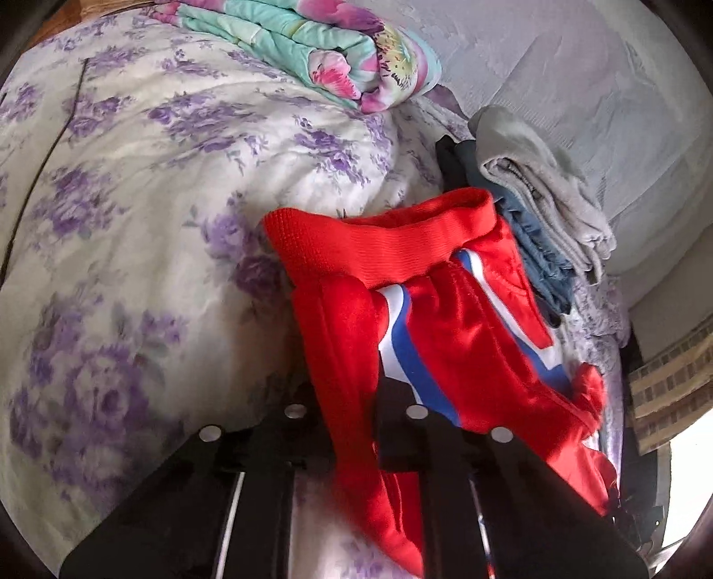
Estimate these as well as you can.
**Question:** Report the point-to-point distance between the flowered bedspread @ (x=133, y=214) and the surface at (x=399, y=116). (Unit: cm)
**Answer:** The straight-line distance between the flowered bedspread @ (x=133, y=214) and the surface at (x=399, y=116) is 37.2 centimeters.

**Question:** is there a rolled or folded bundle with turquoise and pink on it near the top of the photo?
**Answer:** yes, there's a turquoise and pink bundle near the top.

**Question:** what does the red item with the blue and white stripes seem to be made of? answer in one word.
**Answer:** fabric

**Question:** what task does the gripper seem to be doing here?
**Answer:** it seems to be handling or folding laundry on a bed.

